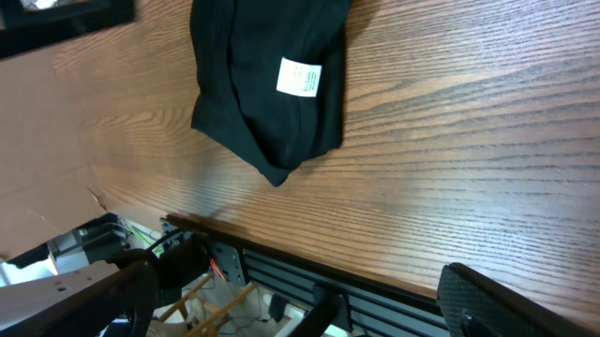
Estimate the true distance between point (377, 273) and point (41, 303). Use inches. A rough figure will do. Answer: Around 13 inches.
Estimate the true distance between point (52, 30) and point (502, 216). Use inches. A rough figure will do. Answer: Around 12 inches.
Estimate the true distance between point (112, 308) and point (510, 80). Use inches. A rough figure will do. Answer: Around 10 inches.
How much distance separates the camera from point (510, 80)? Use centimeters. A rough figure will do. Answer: Around 20 centimeters.
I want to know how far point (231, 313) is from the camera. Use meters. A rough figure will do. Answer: Around 2.32 meters.
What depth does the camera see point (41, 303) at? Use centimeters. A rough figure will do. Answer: Around 29 centimeters.
